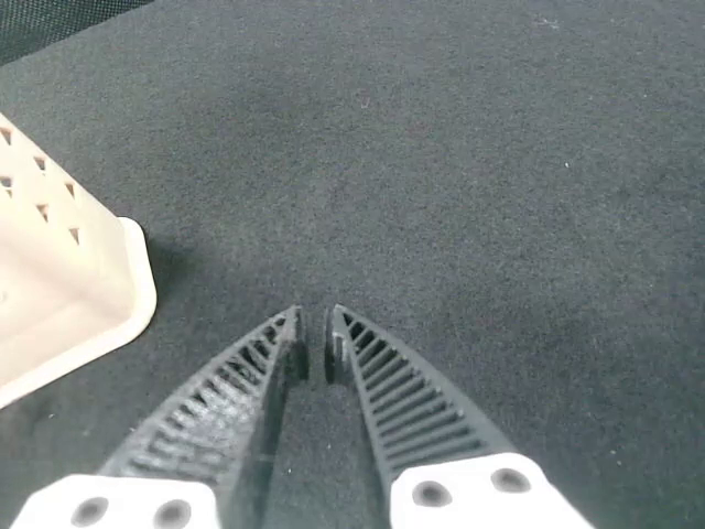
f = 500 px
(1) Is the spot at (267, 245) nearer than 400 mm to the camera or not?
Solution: yes
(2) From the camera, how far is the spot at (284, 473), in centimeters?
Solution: 16.9 cm
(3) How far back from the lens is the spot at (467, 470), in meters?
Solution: 0.080 m
